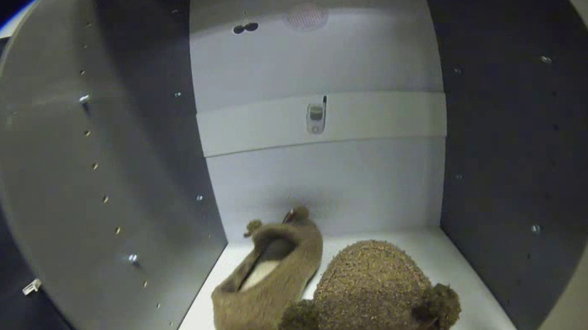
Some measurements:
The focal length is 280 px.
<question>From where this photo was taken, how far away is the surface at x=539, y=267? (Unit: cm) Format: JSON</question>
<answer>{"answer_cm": 14.5}</answer>
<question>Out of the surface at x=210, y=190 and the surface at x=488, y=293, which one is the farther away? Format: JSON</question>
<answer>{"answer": "surface at x=210, y=190"}</answer>
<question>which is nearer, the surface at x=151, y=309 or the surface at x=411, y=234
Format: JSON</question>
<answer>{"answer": "surface at x=151, y=309"}</answer>
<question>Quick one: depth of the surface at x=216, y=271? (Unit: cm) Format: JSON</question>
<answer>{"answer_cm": 35.4}</answer>
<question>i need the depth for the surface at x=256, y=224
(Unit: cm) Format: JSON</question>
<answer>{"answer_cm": 42.0}</answer>
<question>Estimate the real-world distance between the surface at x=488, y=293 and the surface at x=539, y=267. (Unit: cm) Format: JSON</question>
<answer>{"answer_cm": 9.8}</answer>
